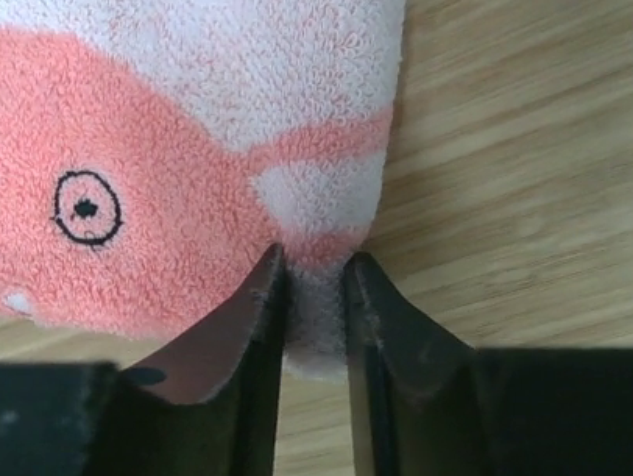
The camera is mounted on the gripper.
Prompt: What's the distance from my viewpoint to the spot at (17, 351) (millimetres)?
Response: Close to 200 mm.

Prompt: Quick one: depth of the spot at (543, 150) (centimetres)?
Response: Looks like 13 cm.

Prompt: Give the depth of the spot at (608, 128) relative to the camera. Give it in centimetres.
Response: Its depth is about 13 cm.

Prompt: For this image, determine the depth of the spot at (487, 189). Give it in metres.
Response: Roughly 0.14 m from the viewpoint.

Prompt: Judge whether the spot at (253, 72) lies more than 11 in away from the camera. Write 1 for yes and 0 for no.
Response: 0

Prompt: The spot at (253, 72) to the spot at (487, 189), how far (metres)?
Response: It's about 0.06 m.

